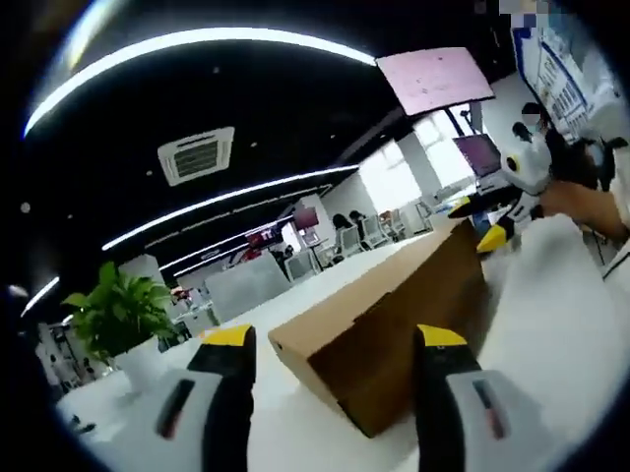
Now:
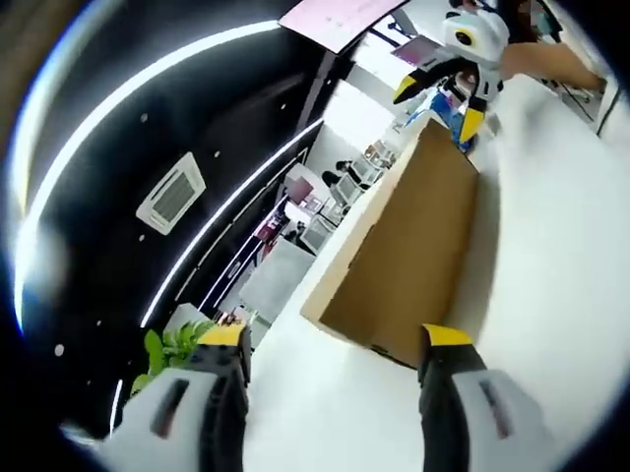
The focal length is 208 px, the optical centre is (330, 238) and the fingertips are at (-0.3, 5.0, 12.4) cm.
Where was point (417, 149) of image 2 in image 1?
[447, 241]
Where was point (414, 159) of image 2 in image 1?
[441, 248]
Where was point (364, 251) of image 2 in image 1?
[372, 312]
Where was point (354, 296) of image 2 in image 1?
[347, 348]
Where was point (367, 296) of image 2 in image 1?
[357, 352]
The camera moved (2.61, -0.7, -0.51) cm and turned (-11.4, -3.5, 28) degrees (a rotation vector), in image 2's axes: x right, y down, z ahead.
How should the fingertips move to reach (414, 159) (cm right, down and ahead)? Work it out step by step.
Same point in image 1: (441, 248)
Lens distortion: too large to triangulate
Depth: about 19.0 cm
Right of the camera: about 8.7 cm
Down from the camera: about -8.1 cm
Offset = (right, down, depth) - fingertips = (8.7, -8.1, 19.0) - (-0.3, 5.0, 12.4) = (9.0, -13.1, 6.6) cm
Between the fingers? no
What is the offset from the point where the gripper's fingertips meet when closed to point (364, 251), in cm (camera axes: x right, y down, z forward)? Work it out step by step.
Same point in image 1: (372, 312)
Lens distortion: too large to triangulate
Depth: about 14.4 cm
Right of the camera = (x - centre x) * depth / focal length = (364 - 330) * 14.4 / 208 = 2.4 cm
Down from the camera = (y - centre y) * depth / focal length = (251 - 238) * 14.4 / 208 = 0.9 cm
Offset = (right, down, depth) - fingertips = (2.4, 0.9, 14.4) - (-0.3, 5.0, 12.4) = (2.7, -4.1, 2.0) cm
Between the fingers? no
